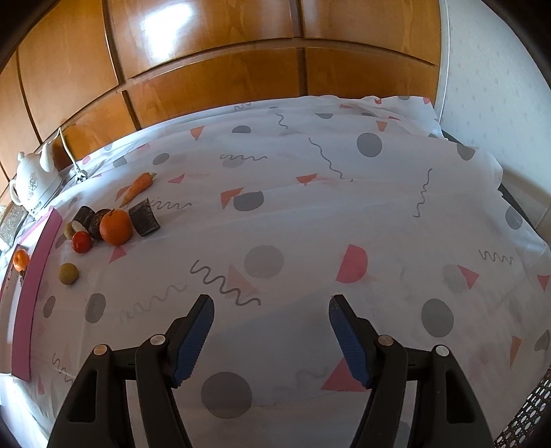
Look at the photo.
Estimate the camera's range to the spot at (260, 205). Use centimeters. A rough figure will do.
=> 20
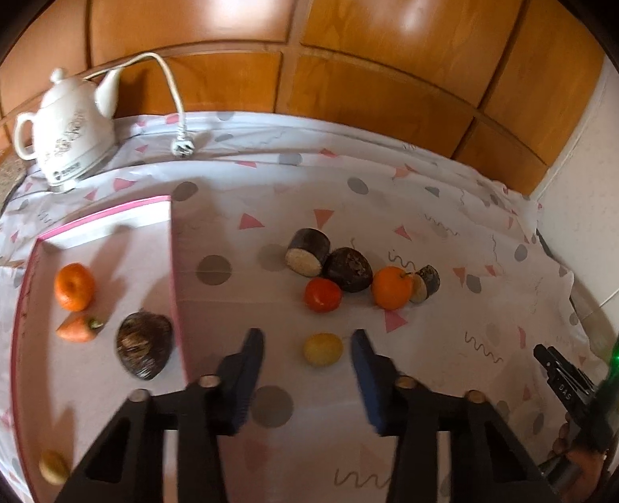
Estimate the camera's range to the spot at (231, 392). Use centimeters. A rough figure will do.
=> 7
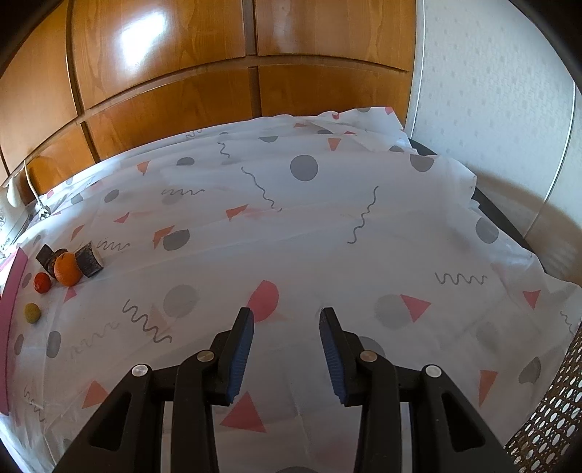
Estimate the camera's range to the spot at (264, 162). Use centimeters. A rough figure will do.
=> 25
